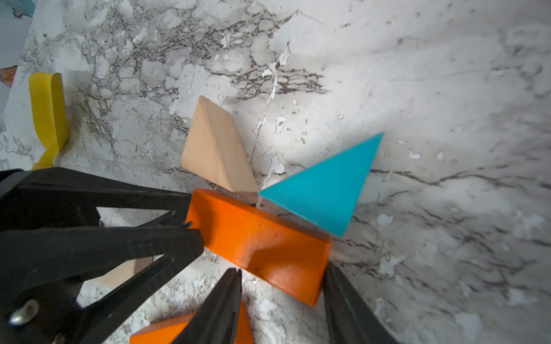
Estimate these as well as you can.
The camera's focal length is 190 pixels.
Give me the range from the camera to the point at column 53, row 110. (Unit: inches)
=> 7.8 in
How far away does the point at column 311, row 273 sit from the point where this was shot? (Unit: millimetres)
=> 86 mm
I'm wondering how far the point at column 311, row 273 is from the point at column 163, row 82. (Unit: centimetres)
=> 17.7 cm
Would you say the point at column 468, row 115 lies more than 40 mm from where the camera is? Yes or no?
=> Yes
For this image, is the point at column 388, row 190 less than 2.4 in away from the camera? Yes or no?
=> No
